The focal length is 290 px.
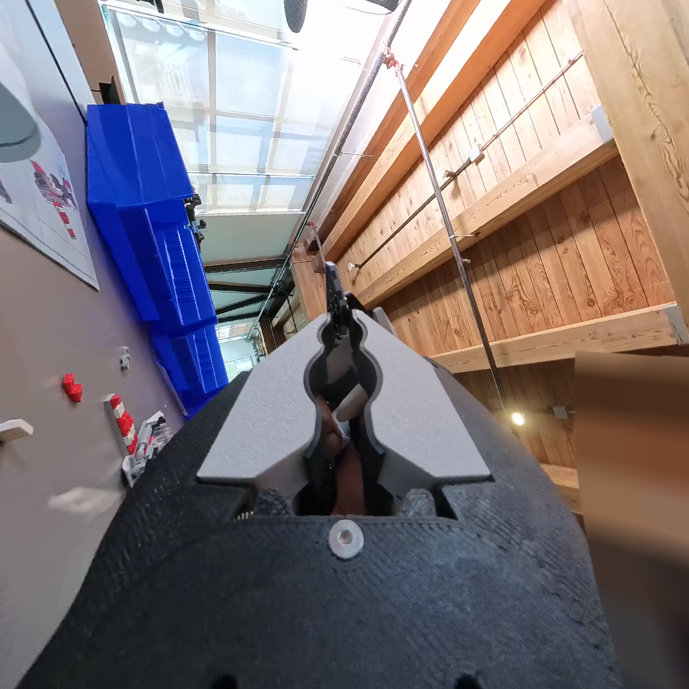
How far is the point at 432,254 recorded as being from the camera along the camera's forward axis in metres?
2.991

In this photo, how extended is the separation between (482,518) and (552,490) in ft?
0.059

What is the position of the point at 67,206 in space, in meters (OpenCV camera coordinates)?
(-0.225, -0.112, 0.235)

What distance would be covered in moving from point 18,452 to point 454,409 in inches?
6.60

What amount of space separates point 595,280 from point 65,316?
2.778m

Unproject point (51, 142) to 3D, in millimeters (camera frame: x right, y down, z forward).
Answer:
(-239, -164, 235)

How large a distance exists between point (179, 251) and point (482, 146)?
2960 mm

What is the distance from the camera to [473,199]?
2789mm

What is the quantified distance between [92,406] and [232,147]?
3.983 metres

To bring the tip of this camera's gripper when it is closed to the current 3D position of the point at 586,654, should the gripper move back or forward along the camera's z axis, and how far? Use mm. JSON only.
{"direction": "back", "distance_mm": 114}

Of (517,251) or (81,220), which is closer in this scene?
(81,220)

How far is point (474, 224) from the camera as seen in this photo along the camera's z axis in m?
2.498

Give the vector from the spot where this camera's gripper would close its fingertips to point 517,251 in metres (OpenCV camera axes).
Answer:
(1.511, -0.795, 2.376)

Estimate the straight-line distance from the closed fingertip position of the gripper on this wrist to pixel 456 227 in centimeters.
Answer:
292.2

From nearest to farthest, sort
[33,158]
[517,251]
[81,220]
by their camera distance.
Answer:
[33,158]
[81,220]
[517,251]

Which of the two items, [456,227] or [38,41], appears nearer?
[38,41]

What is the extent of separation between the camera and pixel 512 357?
8.015ft

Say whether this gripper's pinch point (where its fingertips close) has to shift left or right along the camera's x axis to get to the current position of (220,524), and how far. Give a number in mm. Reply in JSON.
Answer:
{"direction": "left", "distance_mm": 24}

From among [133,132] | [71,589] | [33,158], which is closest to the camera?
[71,589]

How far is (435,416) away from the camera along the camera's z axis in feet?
0.257

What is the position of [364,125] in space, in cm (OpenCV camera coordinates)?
(22.5, -251.6, 332.0)

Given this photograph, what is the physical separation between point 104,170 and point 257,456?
0.436 metres

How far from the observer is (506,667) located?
0.038 meters

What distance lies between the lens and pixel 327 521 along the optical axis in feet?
0.174

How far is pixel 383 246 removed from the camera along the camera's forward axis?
4.163m

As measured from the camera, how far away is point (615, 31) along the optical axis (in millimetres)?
1288

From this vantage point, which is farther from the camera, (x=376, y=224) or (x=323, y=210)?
(x=323, y=210)
